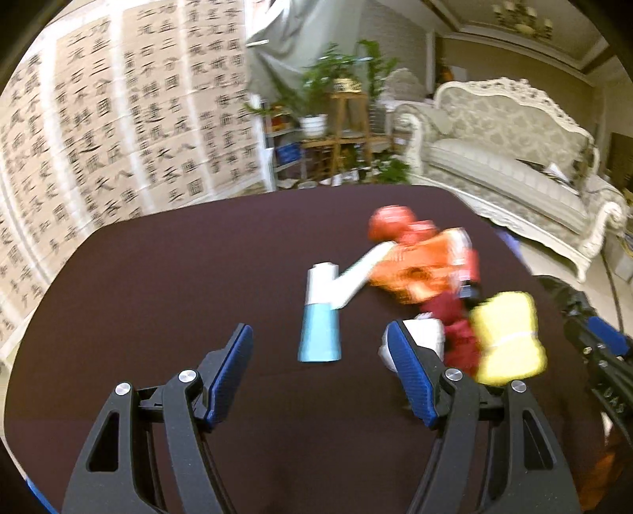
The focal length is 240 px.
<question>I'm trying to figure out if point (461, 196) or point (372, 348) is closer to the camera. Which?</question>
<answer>point (372, 348)</answer>
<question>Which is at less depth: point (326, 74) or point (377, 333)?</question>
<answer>point (377, 333)</answer>
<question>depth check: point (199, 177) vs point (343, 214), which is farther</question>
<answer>point (199, 177)</answer>
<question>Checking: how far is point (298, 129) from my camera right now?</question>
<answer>about 129.0 cm</answer>
